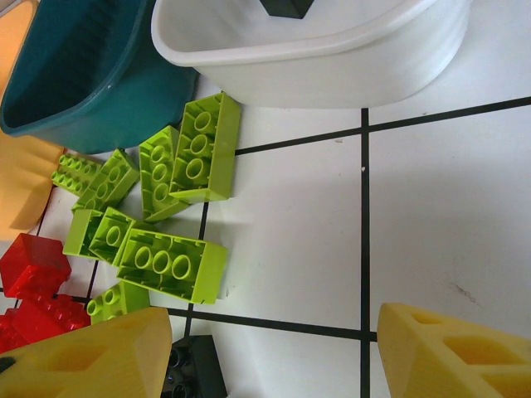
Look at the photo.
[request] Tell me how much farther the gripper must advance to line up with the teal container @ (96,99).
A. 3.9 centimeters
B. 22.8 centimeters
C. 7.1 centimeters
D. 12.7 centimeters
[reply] D
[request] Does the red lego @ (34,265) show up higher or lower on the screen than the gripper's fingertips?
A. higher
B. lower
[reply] A
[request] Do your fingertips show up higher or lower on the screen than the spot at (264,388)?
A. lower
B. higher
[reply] B
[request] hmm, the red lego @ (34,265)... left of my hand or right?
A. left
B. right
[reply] A
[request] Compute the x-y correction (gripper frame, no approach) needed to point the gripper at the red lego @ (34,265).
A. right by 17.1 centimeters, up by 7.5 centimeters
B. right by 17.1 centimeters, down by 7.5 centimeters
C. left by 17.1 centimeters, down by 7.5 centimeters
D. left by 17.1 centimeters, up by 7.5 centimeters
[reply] C
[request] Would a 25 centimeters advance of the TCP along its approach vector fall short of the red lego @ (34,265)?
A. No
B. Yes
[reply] A
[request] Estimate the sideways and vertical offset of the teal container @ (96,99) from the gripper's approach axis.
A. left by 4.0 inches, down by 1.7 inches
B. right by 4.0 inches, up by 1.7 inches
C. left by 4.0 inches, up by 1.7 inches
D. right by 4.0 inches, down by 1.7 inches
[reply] C
